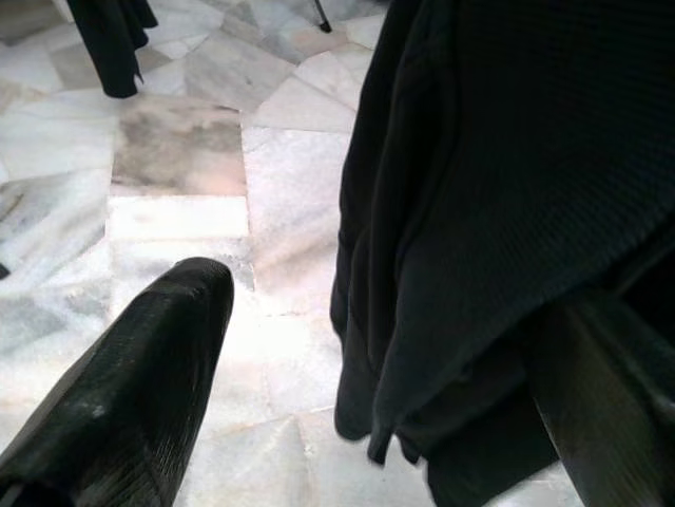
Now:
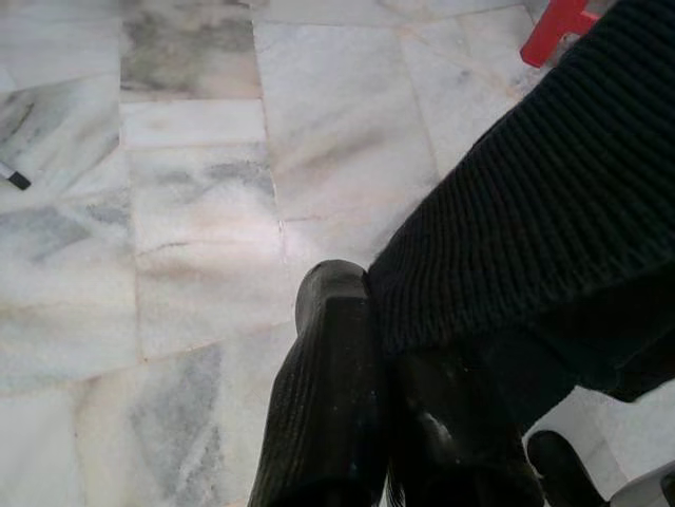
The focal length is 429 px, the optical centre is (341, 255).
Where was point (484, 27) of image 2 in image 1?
hidden
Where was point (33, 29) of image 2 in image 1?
[33, 125]
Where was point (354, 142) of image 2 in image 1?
[333, 239]
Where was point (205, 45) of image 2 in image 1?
[195, 145]
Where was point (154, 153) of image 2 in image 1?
[138, 246]
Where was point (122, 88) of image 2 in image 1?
[113, 181]
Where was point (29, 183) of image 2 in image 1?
[7, 272]
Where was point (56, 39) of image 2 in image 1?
[53, 135]
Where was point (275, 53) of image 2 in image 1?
[261, 154]
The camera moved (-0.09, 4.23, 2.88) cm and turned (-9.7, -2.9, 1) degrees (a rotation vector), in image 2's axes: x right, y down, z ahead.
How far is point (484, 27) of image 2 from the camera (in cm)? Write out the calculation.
Match in image 1: hidden, so can't triangulate
Depth ≈ 95.0 cm
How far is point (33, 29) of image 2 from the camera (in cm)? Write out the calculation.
Match in image 1: (33, 125)
Lens distortion: small
Without the rotation = (33, 125) rotated by (9.7, 2.9, -1) degrees = (43, 53)
Parallax in y = 53 − 29 = 24 px
Pixels from centre = 53 − 255 = -202 px
Depth = (focal length × move down − pixels from centre × move ahead) / parallax = (429 × 4.23 − (-202) × 2.88) / 24 = (1814.67 − (-581.76)) / 24 = 2396.43 / 24 = 99.9 cm
